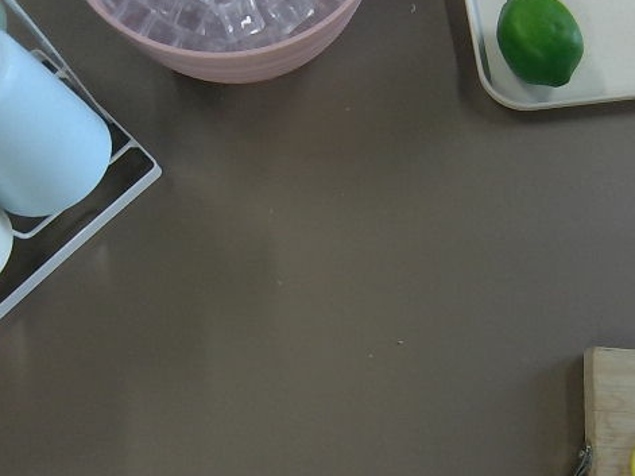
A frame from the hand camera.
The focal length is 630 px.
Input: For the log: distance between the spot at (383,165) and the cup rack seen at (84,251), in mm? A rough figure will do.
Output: 218 millimeters.
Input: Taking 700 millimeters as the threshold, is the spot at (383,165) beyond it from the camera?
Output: No.
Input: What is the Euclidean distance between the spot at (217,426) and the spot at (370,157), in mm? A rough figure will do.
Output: 214 millimeters.
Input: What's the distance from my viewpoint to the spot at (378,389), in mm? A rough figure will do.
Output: 408 millimeters.
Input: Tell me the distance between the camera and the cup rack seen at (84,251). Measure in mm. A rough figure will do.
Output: 438 millimeters.
